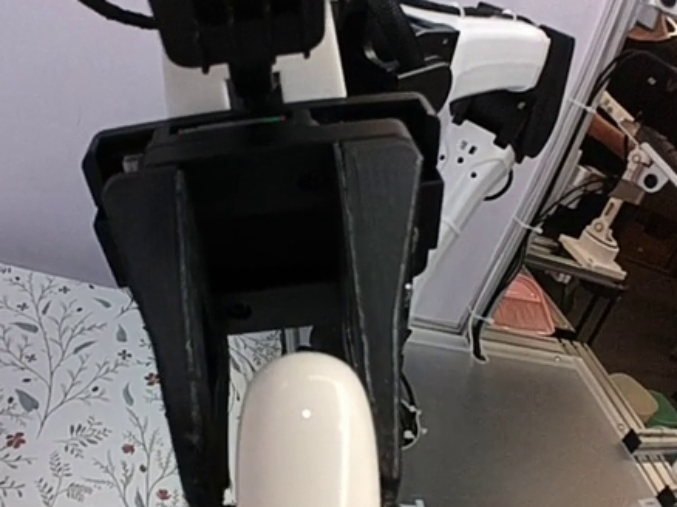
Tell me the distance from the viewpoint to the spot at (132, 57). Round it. Maybe 54 cm.
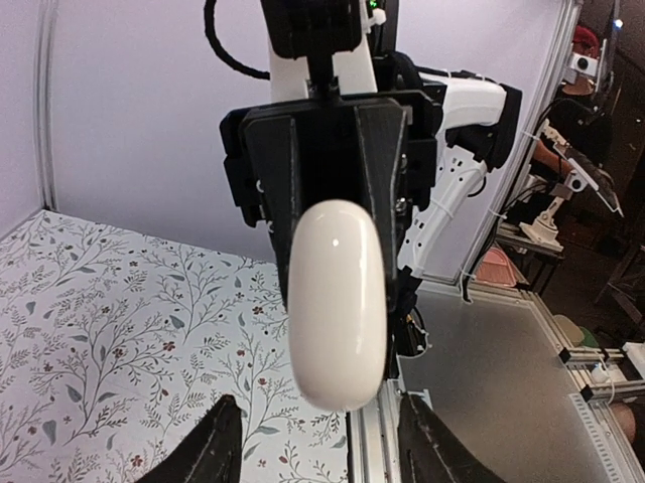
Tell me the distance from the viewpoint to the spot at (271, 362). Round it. Maybe 47 cm.
